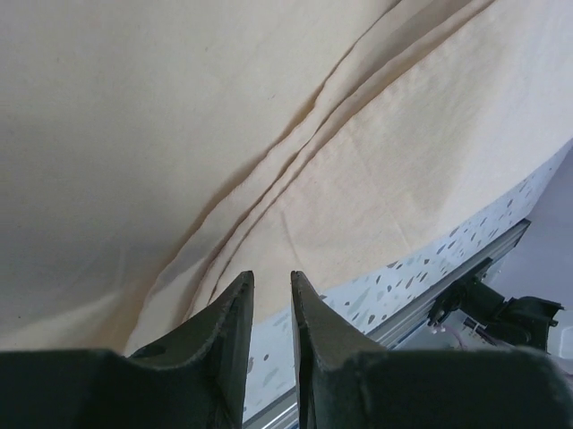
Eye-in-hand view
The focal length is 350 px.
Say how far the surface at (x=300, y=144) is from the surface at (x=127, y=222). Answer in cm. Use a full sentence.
From the surface at (x=300, y=144) to the surface at (x=127, y=222) it is 8.3cm.
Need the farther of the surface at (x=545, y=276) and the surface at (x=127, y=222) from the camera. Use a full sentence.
Of the pair the surface at (x=545, y=276) and the surface at (x=127, y=222), the one farther out is the surface at (x=545, y=276).
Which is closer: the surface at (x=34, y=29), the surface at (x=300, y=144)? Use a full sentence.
The surface at (x=34, y=29) and the surface at (x=300, y=144) differ in depth, and the closer of them is the surface at (x=34, y=29).
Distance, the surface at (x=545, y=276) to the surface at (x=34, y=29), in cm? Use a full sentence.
The surface at (x=34, y=29) lies at a distance from the surface at (x=545, y=276) of about 96.3cm.
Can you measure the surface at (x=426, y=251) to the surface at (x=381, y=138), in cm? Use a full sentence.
In the real scene, the surface at (x=426, y=251) and the surface at (x=381, y=138) are separated by 26.4cm, point to point.
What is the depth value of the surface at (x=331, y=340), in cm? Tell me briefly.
The surface at (x=331, y=340) is at a depth of 7.7cm.
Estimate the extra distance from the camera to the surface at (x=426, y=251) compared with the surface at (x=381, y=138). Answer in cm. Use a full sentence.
Measured from the camera, the surface at (x=426, y=251) sits behind the surface at (x=381, y=138) by 22.8cm.
